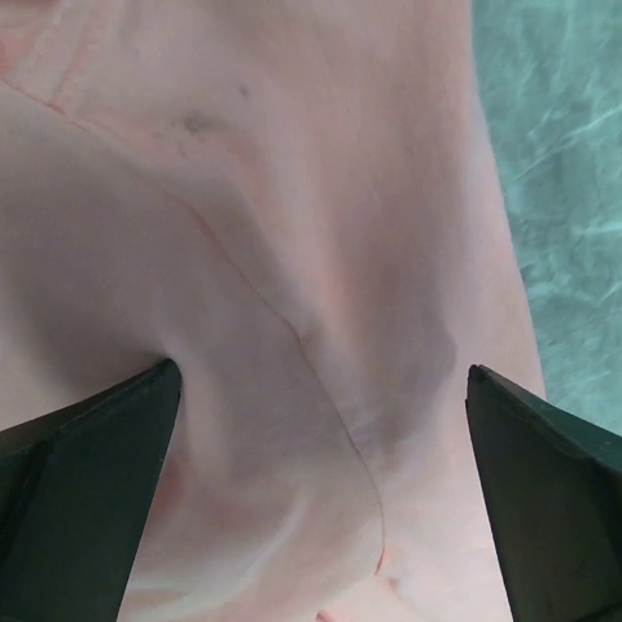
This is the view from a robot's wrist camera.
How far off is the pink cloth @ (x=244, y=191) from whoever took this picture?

5.2 in

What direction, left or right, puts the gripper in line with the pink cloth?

Left

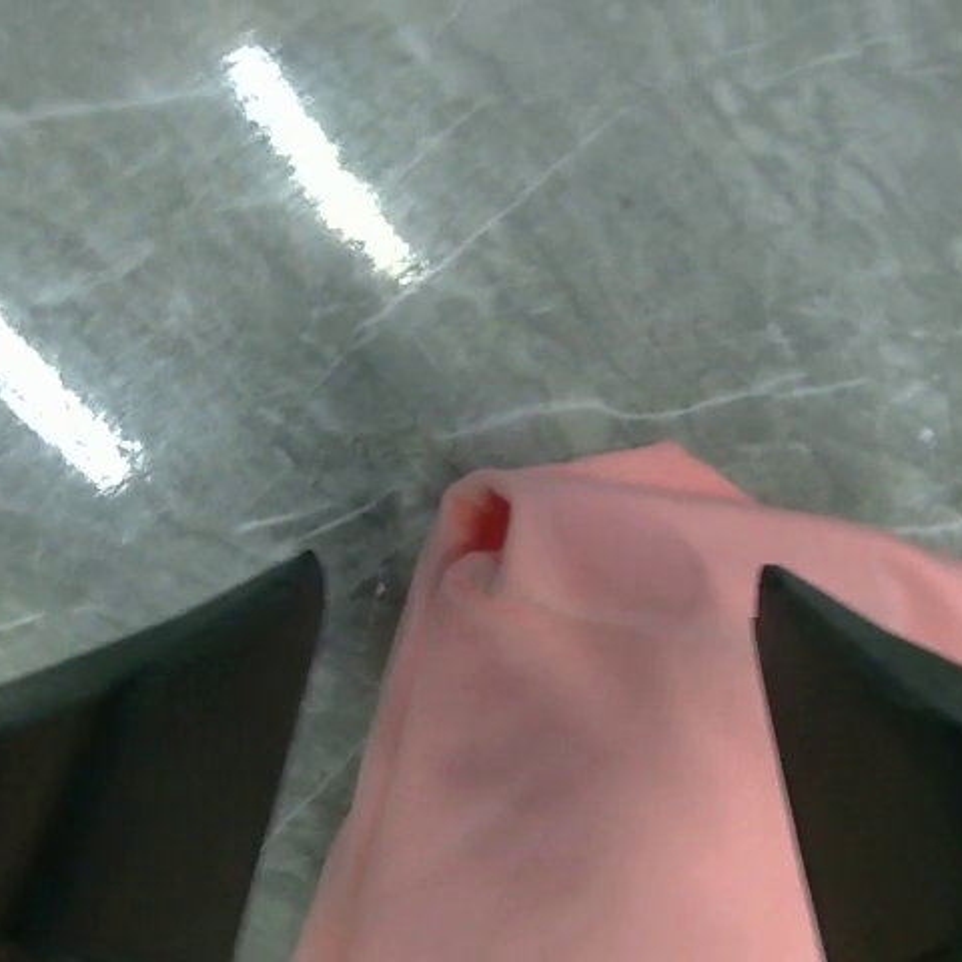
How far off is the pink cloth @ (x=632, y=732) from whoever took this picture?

7.6 in

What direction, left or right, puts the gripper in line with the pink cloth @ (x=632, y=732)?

Right

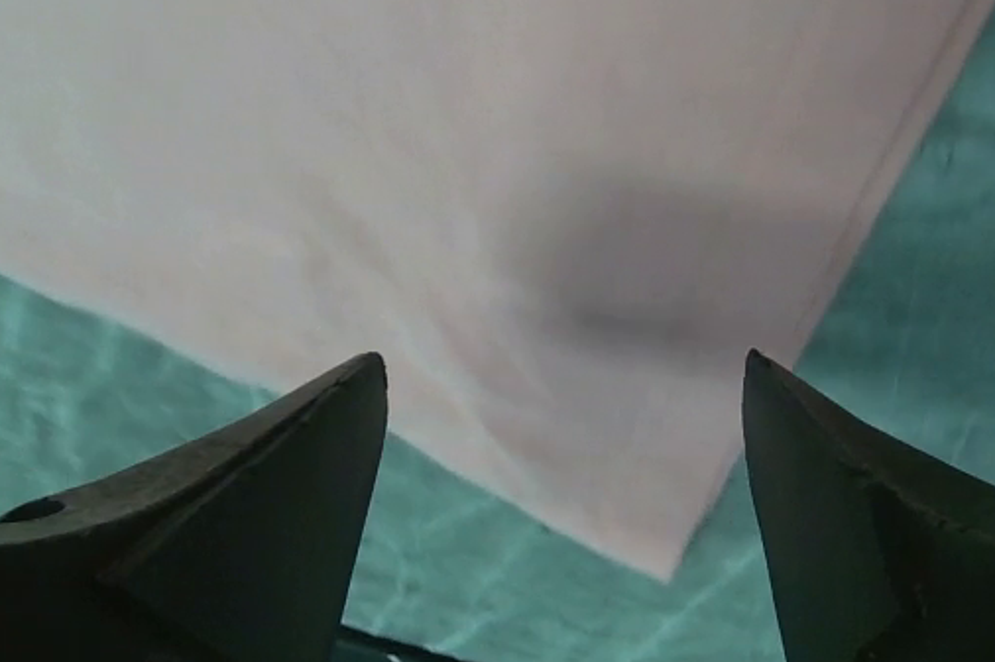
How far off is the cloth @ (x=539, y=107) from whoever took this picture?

6.5 in

